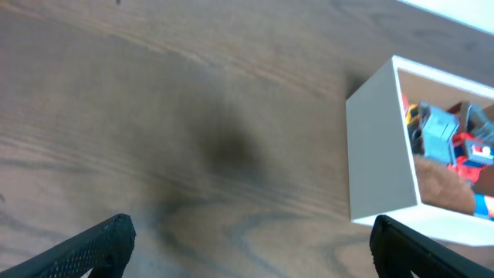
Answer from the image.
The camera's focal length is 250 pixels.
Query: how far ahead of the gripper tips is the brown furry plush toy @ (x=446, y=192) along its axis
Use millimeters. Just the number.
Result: 146
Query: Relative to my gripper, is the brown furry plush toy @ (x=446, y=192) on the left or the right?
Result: right
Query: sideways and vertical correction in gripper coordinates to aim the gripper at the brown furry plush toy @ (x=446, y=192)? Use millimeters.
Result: 214 to the right, 97 down
